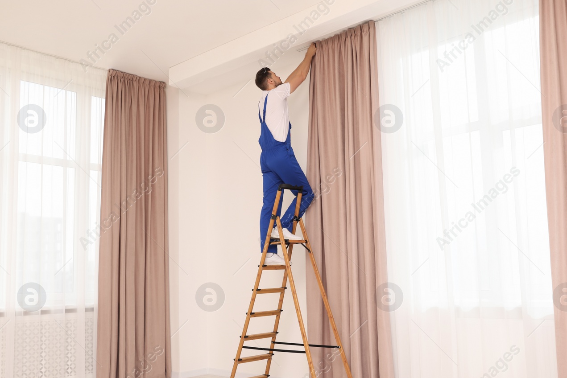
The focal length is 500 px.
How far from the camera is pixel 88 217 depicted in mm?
4384

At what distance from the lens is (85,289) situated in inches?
167

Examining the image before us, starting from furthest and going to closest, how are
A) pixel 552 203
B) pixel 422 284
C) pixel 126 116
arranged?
pixel 126 116 → pixel 422 284 → pixel 552 203

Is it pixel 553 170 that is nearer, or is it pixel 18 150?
pixel 553 170

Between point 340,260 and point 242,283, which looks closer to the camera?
point 340,260

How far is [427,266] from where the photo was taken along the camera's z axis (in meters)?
3.22

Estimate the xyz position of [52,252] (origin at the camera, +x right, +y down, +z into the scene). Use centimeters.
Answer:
(-189, 52, 415)

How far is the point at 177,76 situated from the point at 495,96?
2.87 metres

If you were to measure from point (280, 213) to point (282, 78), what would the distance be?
129 cm

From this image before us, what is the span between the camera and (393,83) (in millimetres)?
3514

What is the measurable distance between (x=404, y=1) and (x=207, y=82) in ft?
6.86

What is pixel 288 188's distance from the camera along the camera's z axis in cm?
354

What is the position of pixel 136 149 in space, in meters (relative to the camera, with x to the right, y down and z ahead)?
(-1.37, -0.37, 4.73)

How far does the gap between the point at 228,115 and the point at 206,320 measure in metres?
2.00

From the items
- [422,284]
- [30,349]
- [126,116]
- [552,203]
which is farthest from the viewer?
[126,116]

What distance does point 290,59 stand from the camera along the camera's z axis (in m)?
4.26

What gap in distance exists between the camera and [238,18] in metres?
3.91

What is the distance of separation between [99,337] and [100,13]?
2585 millimetres

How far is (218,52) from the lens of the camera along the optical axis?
437 cm

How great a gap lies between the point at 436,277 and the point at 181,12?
2648mm

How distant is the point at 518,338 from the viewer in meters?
2.79

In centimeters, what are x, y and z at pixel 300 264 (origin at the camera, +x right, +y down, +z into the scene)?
(14, 61, 399)

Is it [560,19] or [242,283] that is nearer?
[560,19]
